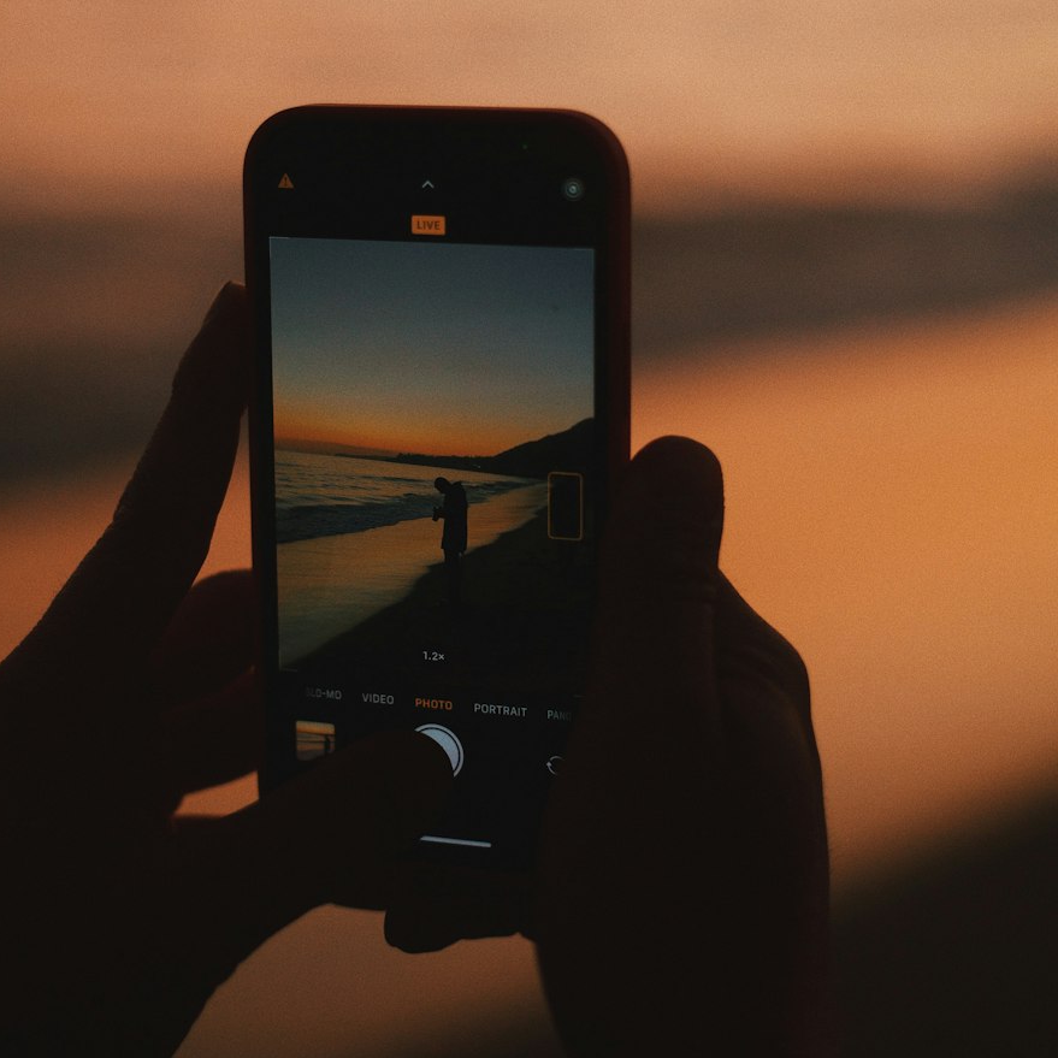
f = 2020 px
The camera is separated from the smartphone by 391 mm.
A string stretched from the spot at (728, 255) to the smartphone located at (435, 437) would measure 140 mm.
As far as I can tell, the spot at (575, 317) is 382 mm from the camera.
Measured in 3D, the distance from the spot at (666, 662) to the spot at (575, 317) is 70 mm.
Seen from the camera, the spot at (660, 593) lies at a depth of 365 mm.
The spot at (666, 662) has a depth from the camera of 353 mm.
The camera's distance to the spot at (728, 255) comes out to 503 mm.
